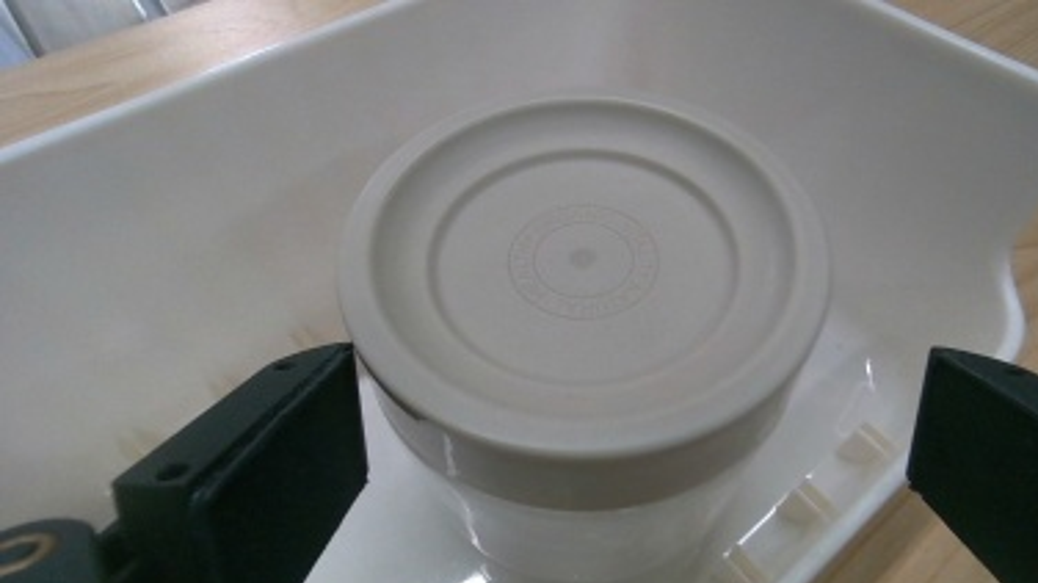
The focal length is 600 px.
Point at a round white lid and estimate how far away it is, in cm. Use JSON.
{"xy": [586, 261], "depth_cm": 10.2}
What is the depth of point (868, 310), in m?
0.179
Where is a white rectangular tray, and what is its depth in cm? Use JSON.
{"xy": [178, 200], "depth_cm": 13.1}
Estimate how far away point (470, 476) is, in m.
0.087
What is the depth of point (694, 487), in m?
0.092
